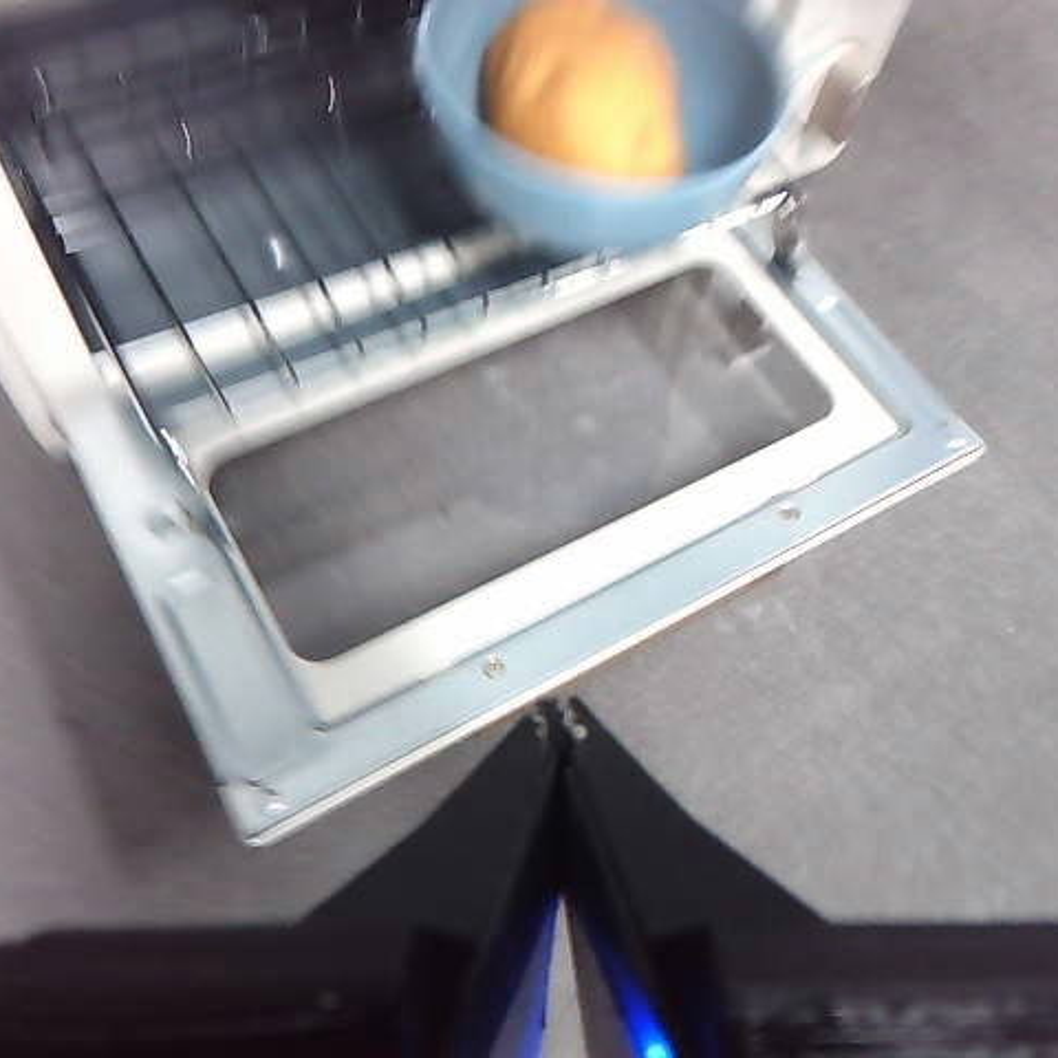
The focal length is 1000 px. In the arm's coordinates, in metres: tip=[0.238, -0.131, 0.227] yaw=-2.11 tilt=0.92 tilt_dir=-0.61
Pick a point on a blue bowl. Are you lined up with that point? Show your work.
Blue bowl: at (569, 210)
Going straight down, the gripper lands at: (496, 1005)
Gap right in the image ≈ 0.011 m
Gap up in the image ≈ 0.207 m
Image right, in the arm's axes = (cos(yaw), sin(yaw)) = (cos(-2.11), sin(-2.11)) = (-0.513, -0.858)
Image up, in the arm's axes = (-sin(yaw), cos(yaw)) = (0.858, -0.513)
Move = gap right * image right + gap up * image up = 0.011 * (-0.513, -0.858) + 0.207 * (0.858, -0.513) = (0.172, -0.116) m
New position = tip + move = (0.238, -0.131) + (0.172, -0.116) = (0.410, -0.247) m
Length of the move = sqrt(0.172^2 + (-0.116)^2) = 0.207 m
Lined up (within 0.02 m)? 0.207 >= 0.02, so no
